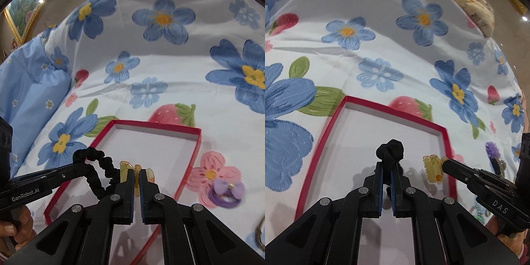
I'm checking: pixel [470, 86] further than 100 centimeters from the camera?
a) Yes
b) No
b)

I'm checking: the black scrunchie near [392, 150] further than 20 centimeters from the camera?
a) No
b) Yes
a)

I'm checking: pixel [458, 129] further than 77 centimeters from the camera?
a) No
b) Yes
a)

